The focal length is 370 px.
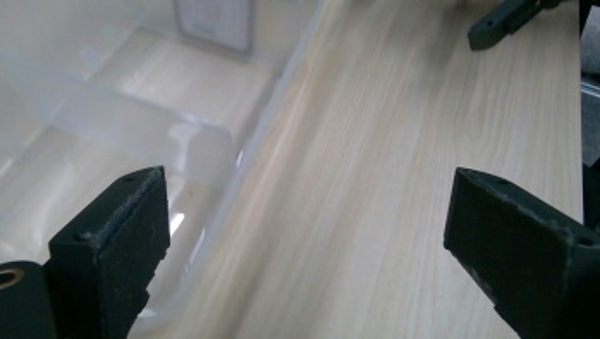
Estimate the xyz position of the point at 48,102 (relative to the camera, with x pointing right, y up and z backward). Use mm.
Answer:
(-137, 37, -193)

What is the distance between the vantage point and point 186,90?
0.807 ft

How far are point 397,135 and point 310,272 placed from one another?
11.1 cm

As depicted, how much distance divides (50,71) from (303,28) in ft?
0.475

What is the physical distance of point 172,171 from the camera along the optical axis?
0.693 feet

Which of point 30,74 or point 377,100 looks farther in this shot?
point 377,100

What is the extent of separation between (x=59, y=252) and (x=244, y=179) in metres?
0.158

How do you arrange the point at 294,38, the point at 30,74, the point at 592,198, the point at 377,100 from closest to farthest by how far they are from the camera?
1. the point at 30,74
2. the point at 294,38
3. the point at 377,100
4. the point at 592,198

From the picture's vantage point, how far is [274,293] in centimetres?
18.8

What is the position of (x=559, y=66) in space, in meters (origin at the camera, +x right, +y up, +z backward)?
(0.204, 0.082, -0.306)

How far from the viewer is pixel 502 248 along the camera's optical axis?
0.263 ft

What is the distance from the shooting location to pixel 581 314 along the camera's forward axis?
2.68 inches

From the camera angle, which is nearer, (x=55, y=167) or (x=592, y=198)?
(x=55, y=167)

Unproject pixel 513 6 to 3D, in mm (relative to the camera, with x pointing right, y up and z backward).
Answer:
(123, 95, -222)

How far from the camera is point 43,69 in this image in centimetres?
16.4

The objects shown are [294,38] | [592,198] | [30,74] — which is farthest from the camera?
[592,198]

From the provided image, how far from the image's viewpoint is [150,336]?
170 mm

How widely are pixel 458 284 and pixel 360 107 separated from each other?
0.409 ft

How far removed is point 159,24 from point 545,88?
291 millimetres

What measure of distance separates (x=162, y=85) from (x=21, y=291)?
21.1 centimetres

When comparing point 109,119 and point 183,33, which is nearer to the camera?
point 109,119

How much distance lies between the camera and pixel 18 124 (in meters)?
0.200

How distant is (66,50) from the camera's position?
0.712ft
